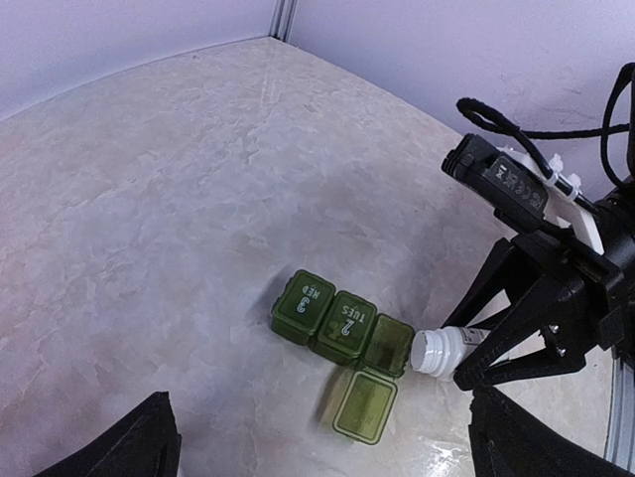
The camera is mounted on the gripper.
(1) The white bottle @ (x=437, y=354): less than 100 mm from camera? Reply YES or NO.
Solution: NO
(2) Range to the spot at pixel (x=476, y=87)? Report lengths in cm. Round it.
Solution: approximately 51 cm
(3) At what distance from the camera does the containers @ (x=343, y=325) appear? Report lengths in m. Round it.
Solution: approximately 0.21 m
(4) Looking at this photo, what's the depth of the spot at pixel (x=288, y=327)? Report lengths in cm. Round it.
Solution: approximately 20 cm
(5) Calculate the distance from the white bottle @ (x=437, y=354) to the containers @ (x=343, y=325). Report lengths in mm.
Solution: approximately 58 mm
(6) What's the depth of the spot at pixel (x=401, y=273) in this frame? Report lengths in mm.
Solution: approximately 278 mm
